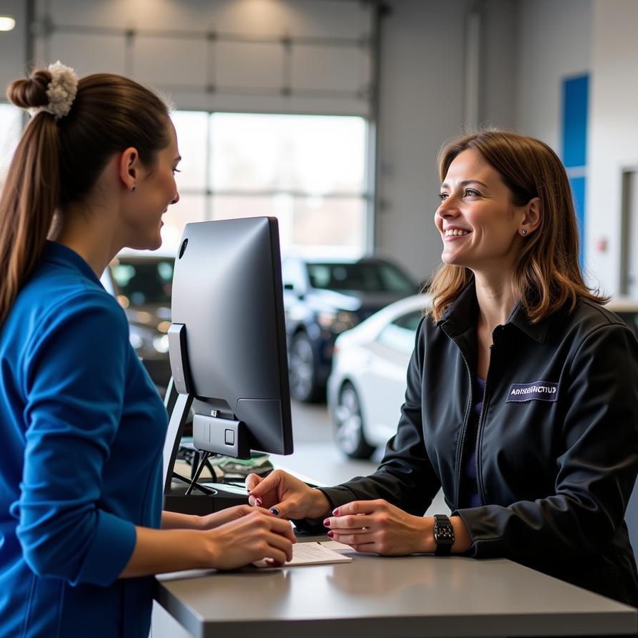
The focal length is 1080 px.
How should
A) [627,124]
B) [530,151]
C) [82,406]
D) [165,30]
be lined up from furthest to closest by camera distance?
[165,30] → [627,124] → [530,151] → [82,406]

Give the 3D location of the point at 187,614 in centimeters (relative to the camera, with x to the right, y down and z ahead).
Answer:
(-18, 41, 151)

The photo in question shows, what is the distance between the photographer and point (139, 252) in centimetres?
1093

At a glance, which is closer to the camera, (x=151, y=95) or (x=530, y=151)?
(x=151, y=95)

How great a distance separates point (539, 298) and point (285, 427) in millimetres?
628

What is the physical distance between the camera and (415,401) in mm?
2528

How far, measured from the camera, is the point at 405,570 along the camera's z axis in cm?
183

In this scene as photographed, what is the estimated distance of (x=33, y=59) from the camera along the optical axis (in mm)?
14016

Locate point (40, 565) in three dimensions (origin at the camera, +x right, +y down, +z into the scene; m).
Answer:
(-0.38, 0.33, 1.45)

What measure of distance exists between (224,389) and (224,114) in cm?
1288

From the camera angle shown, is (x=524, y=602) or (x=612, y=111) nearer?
(x=524, y=602)

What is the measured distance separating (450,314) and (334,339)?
753 cm

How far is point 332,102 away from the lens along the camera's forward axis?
14.9 meters

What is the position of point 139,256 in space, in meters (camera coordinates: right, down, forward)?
(-1.68, -0.59, 10.06)

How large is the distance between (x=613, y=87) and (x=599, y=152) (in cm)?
70

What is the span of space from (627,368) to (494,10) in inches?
565

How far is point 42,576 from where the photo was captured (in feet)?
4.95

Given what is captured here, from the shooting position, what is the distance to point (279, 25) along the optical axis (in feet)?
48.2

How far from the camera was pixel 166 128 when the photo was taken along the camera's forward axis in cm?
171

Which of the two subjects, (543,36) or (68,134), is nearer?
(68,134)

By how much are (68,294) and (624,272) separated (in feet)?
34.8

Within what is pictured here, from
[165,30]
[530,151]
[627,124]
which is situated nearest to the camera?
[530,151]

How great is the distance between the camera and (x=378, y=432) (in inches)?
279
